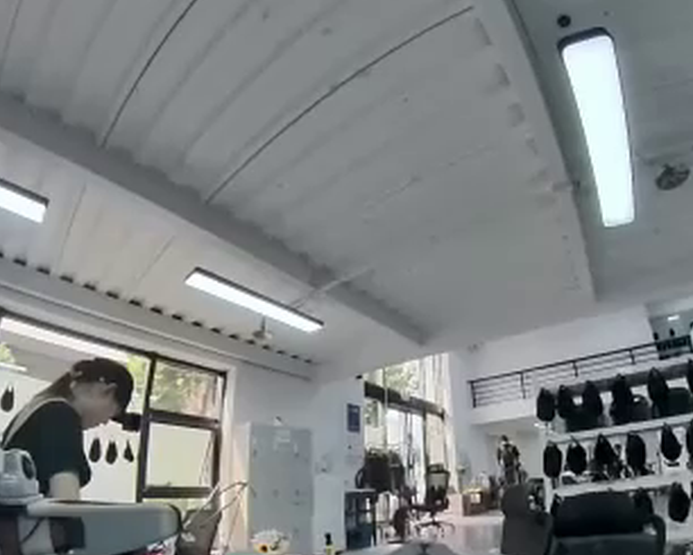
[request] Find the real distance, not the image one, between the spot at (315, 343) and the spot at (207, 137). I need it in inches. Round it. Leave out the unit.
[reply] 115
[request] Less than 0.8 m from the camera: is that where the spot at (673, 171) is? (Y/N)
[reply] N
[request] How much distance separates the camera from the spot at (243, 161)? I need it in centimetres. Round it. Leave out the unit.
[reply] 211
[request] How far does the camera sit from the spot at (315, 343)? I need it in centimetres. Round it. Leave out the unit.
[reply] 437
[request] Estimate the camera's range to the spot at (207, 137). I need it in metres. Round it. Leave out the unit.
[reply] 1.96
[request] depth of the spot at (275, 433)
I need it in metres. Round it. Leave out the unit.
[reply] 3.81
